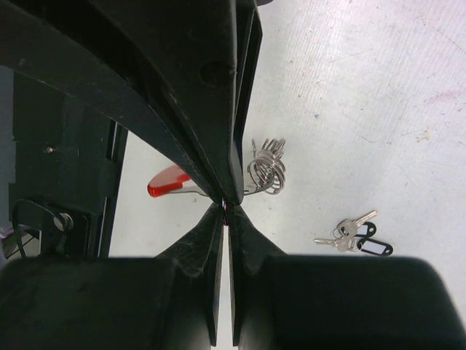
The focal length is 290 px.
Q1. Give the lateral move that would center the gripper on the silver key located at (346, 227). Tell me briefly.
A1. My estimate is 15.6 centimetres right.

Q2. Would moving the gripper 5.7 centimetres in its pointing direction leave it still before the silver key located at (346, 227)? True or false?
A2. True

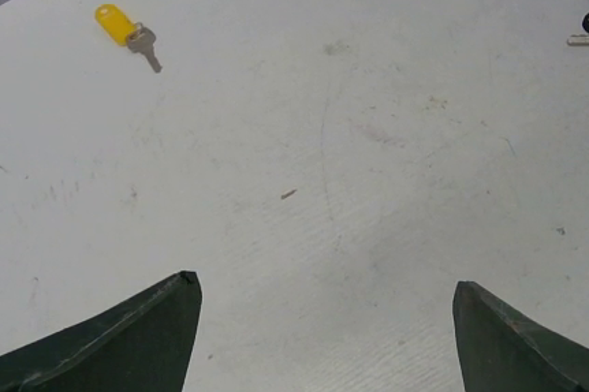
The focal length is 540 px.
Q3. Give the lateral move that would center the gripper on the yellow key. Tell me briefly.
A3. My estimate is 20.5 centimetres left.

Q4. Would moving the gripper 26 centimetres in its pointing direction leave it still before the yellow key? True or false?
A4. True

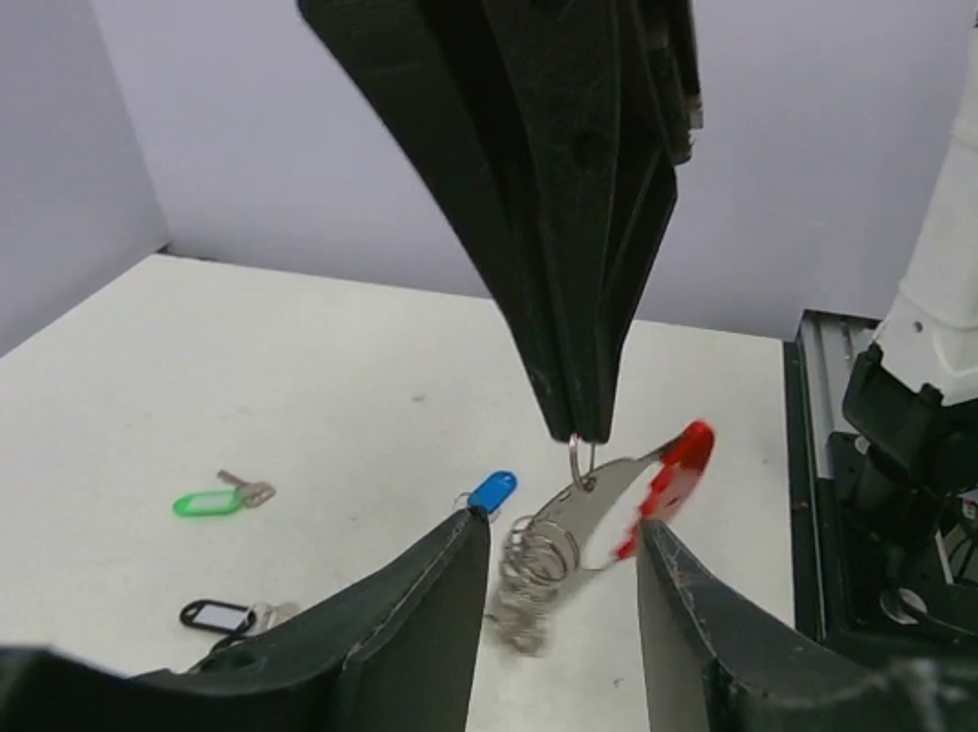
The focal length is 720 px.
Q5. Give the lateral move that would center the gripper on the silver key located at (259, 493). Tell me briefly.
A5. My estimate is 23.7 centimetres left.

Q6. Would moving the gripper 10 centimetres in its pointing direction leave it still before the silver key located at (259, 493)? True or false?
A6. True

